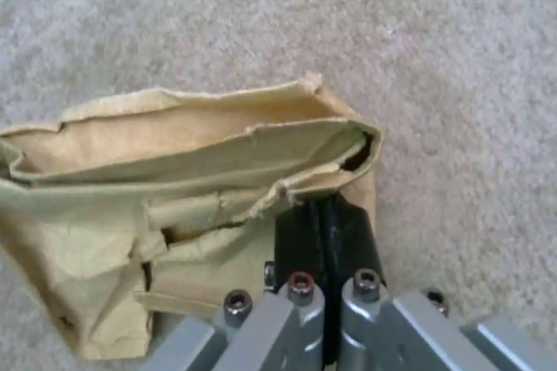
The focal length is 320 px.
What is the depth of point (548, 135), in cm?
14.3
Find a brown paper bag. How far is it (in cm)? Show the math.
Position in the image: (131, 208)
Edges: (13, 262), (381, 142)
Apparent size = sqrt((381 - 13)**2 + (262 - 142)**2) = 387 px
Real size ~ 15.3 cm
Depth = focal length * real size / apparent size = 320 * 15.3 / 387 = 12.7 cm
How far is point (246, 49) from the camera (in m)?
0.170
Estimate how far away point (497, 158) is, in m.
0.143
